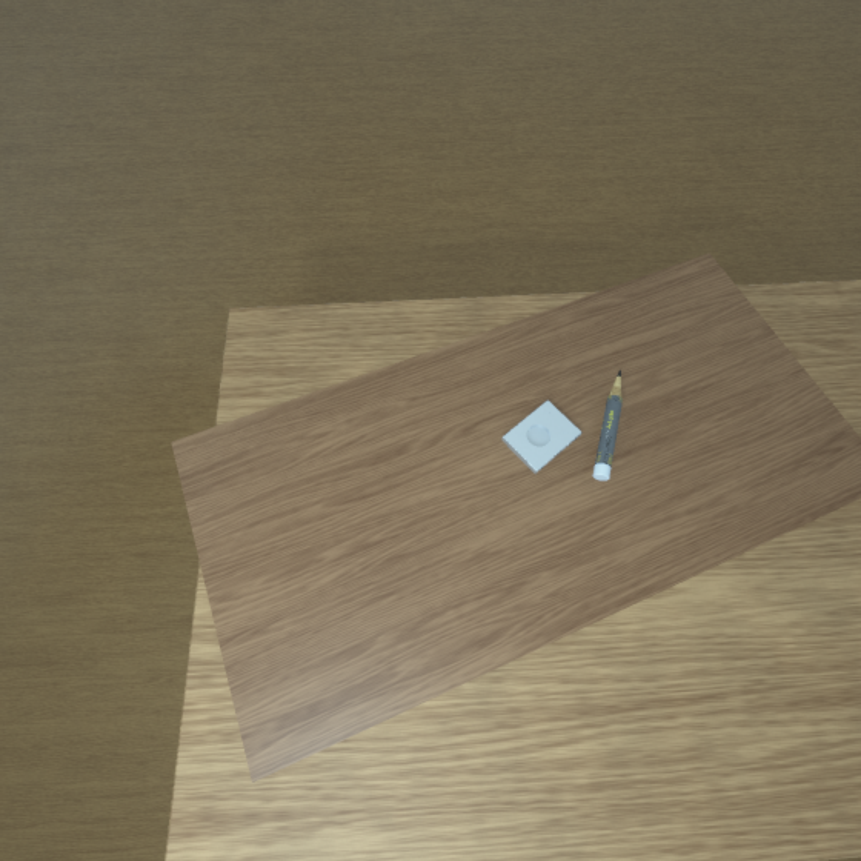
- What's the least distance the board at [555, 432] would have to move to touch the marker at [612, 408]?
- Around 2 cm.
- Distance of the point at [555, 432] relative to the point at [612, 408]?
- Around 6 cm.
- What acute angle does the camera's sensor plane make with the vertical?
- Around 65 degrees.
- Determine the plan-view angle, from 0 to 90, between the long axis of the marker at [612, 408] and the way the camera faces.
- Around 16 degrees.
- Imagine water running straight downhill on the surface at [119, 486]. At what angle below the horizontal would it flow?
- Around 0 degrees.
